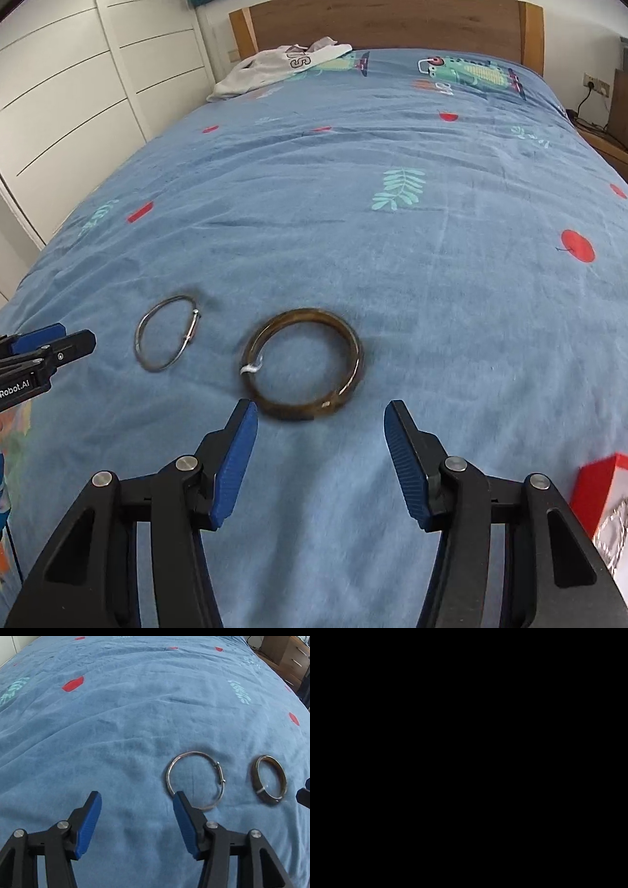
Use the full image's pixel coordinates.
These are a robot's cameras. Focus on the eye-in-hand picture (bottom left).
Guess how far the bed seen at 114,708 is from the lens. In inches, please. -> 8.1
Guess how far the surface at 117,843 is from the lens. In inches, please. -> 5.1
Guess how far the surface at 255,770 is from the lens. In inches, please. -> 7.1
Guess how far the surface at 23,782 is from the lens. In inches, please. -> 5.3
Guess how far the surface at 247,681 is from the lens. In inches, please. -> 13.6
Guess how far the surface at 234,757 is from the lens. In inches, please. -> 7.5
